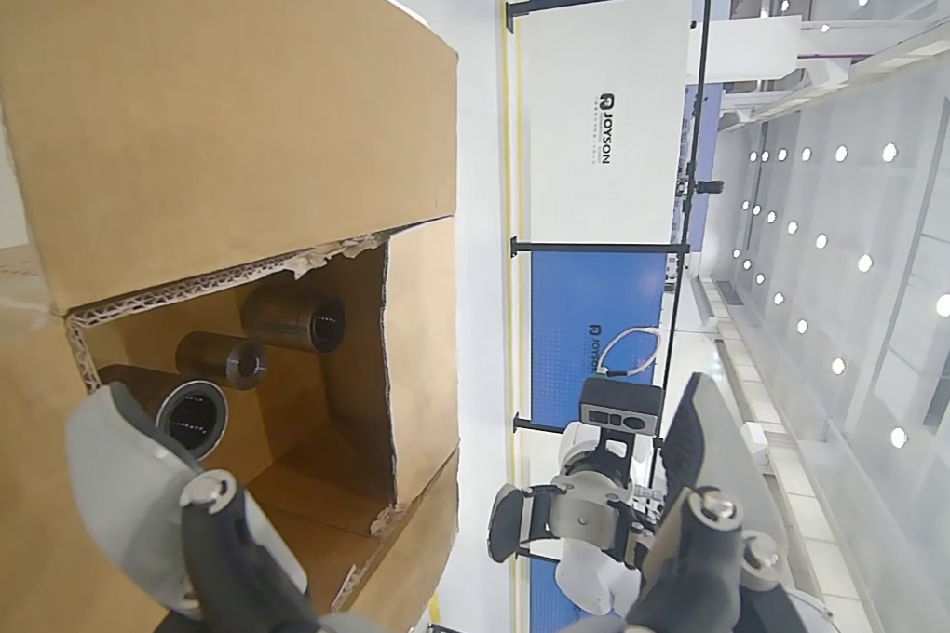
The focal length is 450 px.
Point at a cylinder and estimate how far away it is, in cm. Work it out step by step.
Location: (234, 363)
Endpoints: (176, 353), (266, 367)
Apparent size = sqrt((266 - 176)^2 + (367 - 353)^2) = 91 px
Real size: about 6.1 cm
Depth = focal length * real size / apparent size = 450 * 6.1 / 91 = 30.2 cm
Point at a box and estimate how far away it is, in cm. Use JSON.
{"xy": [222, 117], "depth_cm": 14.2}
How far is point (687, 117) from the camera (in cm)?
260.1
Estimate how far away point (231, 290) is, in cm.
35.0
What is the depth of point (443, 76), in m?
0.29
